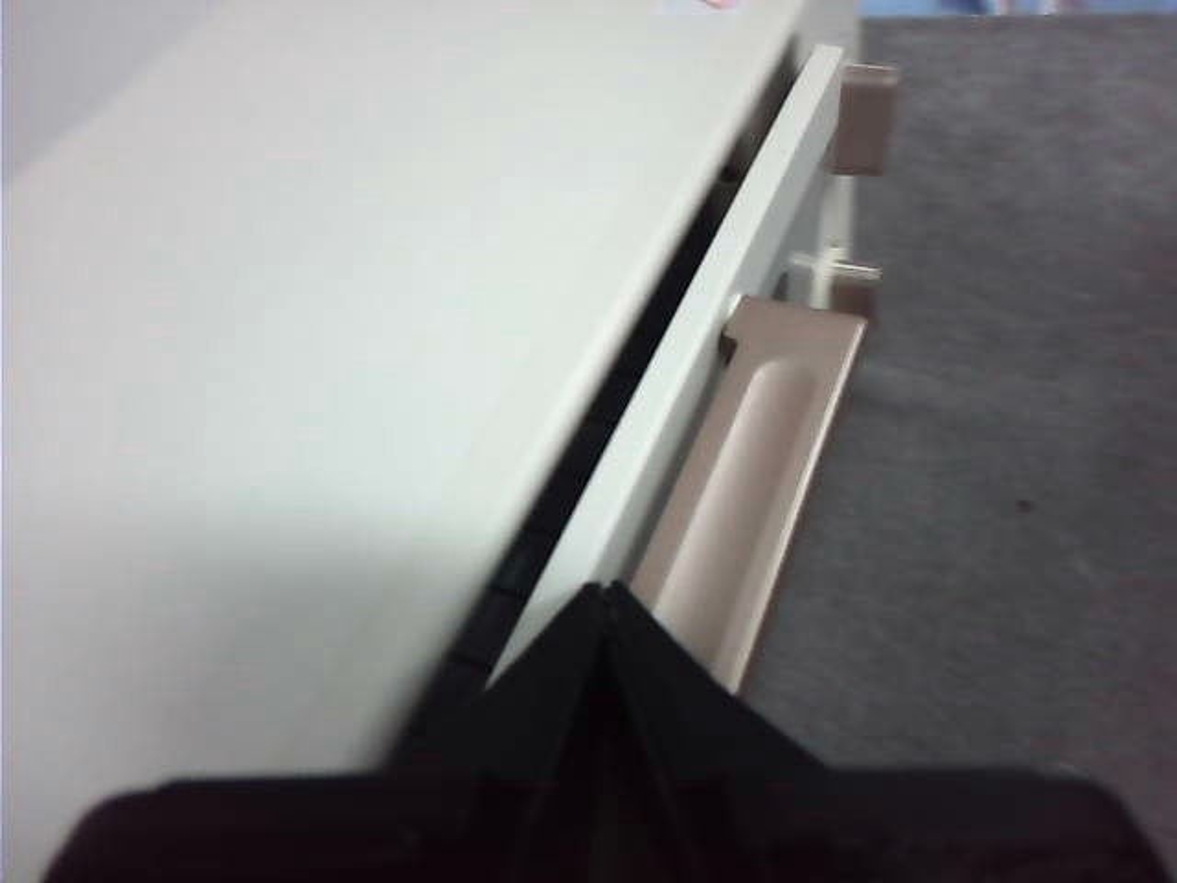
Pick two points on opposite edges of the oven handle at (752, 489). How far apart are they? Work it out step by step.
True span ≈ 2.2 cm
Endpoints: (683, 465), (801, 506)
Span in pixels = √((801 − 683)² + (506 − 465)²) = 125 px
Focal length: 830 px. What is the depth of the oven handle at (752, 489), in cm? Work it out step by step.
Distance from the camera = focal length × true span ÷ span in pixels = 830 × 2.2 ÷ 125 = 14.6 cm
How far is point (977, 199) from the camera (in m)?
0.439
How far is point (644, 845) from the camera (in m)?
0.093
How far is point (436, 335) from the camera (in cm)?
17.0
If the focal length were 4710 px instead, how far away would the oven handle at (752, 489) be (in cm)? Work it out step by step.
Distance from the camera = focal length × true span ÷ span in pixels = 4710 × 2.2 ÷ 125 = 82.9 cm
